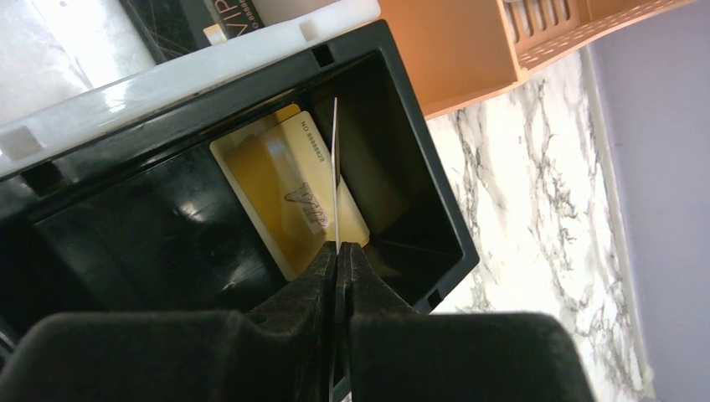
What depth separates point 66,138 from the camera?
9.0cm

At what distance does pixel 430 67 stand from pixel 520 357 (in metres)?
0.196

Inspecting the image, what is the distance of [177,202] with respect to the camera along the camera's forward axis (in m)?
0.172

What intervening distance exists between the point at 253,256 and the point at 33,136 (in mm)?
117

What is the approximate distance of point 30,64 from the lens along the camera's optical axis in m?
0.143

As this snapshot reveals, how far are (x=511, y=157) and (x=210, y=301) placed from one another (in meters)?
0.266

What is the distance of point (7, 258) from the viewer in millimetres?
132

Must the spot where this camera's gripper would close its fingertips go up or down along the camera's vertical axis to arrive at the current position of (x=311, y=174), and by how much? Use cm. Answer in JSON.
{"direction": "up", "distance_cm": 3.5}

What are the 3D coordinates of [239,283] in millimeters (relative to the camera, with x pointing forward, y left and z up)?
(189, 62, -42)

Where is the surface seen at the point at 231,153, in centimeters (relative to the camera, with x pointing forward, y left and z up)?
(18.2, 6.4, 2.5)

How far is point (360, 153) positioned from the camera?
0.629 ft

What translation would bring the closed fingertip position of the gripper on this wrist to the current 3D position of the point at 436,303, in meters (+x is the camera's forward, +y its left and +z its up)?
(0.012, -0.042, -0.026)

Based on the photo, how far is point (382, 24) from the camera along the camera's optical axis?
0.463 feet

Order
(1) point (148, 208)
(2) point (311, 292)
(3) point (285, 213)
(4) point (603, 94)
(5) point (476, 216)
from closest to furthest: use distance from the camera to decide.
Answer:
(2) point (311, 292) → (1) point (148, 208) → (3) point (285, 213) → (5) point (476, 216) → (4) point (603, 94)

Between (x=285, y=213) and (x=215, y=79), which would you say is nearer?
(x=215, y=79)

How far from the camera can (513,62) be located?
0.569 feet

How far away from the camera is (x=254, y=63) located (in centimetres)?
11.6

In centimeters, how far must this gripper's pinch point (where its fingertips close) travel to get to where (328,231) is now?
6.4

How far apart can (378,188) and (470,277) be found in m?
0.142

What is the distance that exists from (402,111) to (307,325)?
0.109 m

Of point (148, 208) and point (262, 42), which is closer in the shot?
point (262, 42)

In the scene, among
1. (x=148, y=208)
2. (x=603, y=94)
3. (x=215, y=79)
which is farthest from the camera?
(x=603, y=94)

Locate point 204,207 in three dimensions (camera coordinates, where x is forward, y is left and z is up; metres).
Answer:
(0.179, 0.076, -0.002)

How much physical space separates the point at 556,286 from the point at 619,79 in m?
0.240

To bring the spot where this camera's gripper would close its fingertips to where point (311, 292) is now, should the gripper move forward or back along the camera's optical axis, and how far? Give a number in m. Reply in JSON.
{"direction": "back", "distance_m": 0.059}

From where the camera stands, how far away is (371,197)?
0.207 m

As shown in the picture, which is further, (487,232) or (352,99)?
(487,232)
